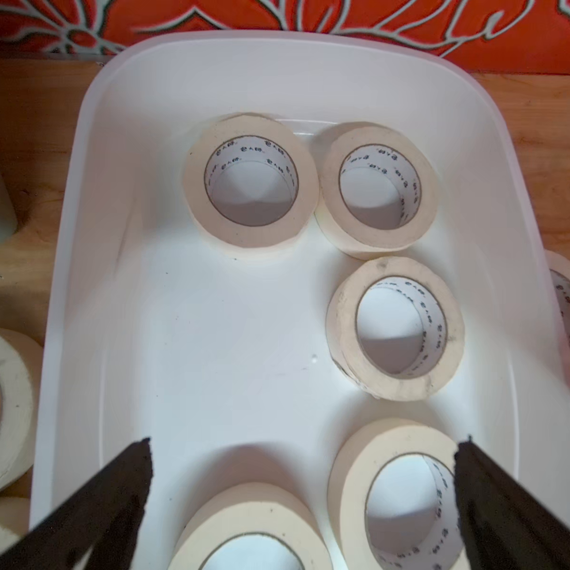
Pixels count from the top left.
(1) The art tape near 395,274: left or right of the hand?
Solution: Right for the art tape near 395,274.
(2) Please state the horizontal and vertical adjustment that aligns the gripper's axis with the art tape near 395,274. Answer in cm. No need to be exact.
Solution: Go 9 cm to the right and 4 cm down.
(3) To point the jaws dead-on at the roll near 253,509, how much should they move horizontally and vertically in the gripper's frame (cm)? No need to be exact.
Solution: In the tool frame, pointing the fingers straight at the roll near 253,509 calls for a shift of 3 cm to the left and 14 cm down.
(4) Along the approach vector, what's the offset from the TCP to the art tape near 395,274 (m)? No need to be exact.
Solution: 0.19 m.
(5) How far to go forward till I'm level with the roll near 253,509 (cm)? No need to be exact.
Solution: It's 6 cm.
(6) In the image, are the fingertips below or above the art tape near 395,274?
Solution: The fingertips appear below the art tape near 395,274 in the image.
